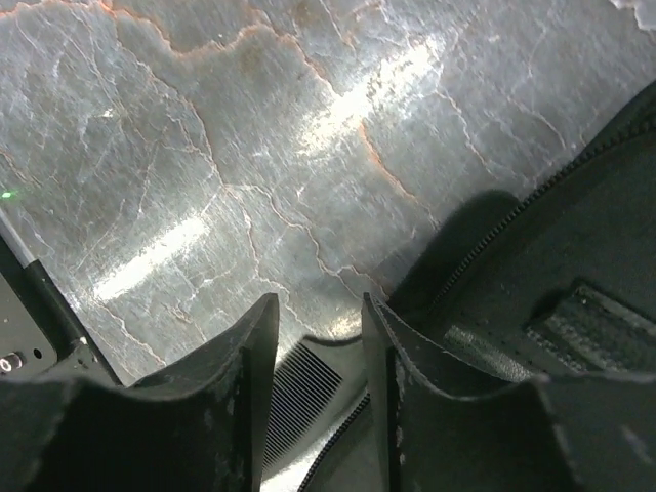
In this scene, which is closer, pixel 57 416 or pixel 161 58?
pixel 57 416

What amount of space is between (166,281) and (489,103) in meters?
0.150

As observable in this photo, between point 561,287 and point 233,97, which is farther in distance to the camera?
point 233,97

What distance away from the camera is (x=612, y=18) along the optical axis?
0.345 ft

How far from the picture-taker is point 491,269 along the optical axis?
0.127 meters

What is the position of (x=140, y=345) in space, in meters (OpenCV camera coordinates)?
(-0.094, 0.050, 0.202)

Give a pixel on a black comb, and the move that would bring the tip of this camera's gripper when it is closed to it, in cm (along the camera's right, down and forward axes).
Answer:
(303, 395), offset (-0.8, 4.4, 2.7)

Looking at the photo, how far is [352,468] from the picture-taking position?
0.562 ft

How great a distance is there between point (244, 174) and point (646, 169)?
0.127m

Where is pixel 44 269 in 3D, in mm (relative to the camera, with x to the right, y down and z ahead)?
(-149, 12, 210)

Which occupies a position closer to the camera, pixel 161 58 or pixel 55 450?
pixel 55 450

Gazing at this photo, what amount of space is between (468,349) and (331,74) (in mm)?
103

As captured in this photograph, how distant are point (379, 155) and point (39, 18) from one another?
0.508 feet

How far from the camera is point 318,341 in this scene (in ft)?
0.543

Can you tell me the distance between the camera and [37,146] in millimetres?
187

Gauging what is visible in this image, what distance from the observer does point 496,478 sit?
0.145 ft

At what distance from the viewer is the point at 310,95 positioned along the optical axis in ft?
0.452

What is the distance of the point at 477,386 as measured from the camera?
67 mm
